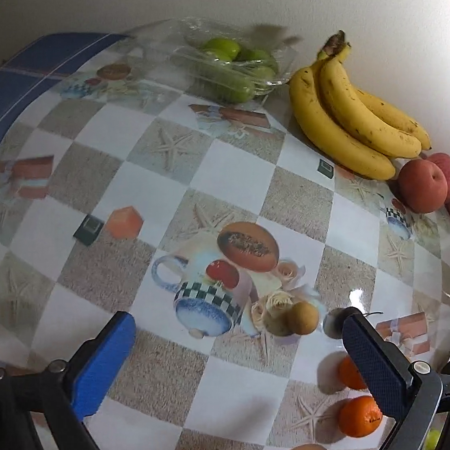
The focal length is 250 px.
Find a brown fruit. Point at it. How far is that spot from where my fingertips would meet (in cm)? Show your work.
Where the fingertips would meet: pixel (236, 305), depth ~ 13.1 cm
Brown fruit: pixel (303, 316), depth ~ 17.5 cm
Forward = object depth - fingertip depth = 17.5 - 13.1 = 4.4 cm
Right of the fingertips ~ 5.0 cm
Down from the fingertips ~ 2.2 cm
Total distance = sqrt(forward**2 + right**2 + down**2) = sqrt(4.4**2 + 5.0**2 + 2.2**2) = 7.0 cm
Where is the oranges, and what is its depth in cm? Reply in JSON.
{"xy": [361, 416], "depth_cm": 14.4}
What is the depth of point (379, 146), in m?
0.239
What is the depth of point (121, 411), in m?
0.137
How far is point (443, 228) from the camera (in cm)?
29.5
